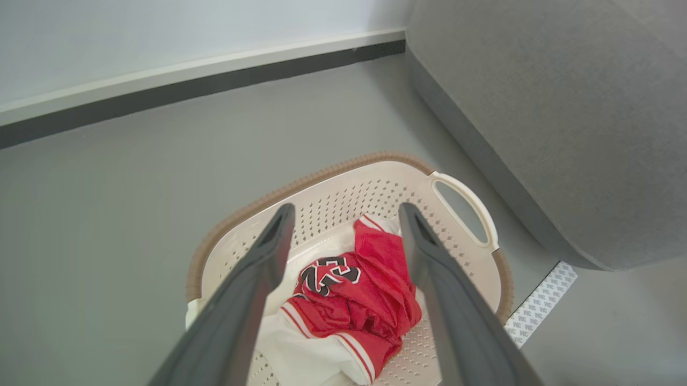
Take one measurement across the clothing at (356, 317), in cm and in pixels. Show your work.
Real span ≈ 15.8 cm
Edge pixels: (301, 270), (397, 352)
Span in the image = √((397 − 301)² + (352 − 270)²) = 126 px
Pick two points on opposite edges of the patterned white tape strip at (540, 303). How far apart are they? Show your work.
Real span ≈ 4.2 cm
Edge pixels: (529, 295), (550, 311)
Span in the image = √((550 − 529)² + (311 − 295)²) = 26 px
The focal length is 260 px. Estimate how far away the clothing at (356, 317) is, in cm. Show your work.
Distance from the camera = focal length × real span / span in the image = 260 × 15.8 / 126 = 32.6 cm
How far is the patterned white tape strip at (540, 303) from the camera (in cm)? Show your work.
Distance from the camera = focal length × real span / span in the image = 260 × 4.2 / 26 = 42.0 cm
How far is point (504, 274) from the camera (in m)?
0.271
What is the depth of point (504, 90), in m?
0.368
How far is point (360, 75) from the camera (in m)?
0.595
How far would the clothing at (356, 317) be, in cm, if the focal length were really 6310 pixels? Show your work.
Distance from the camera = focal length × real span / span in the image = 6310 × 15.8 / 126 = 791.3 cm
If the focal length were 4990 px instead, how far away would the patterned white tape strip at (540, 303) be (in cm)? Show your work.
Distance from the camera = focal length × real span / span in the image = 4990 × 4.2 / 26 = 806.1 cm
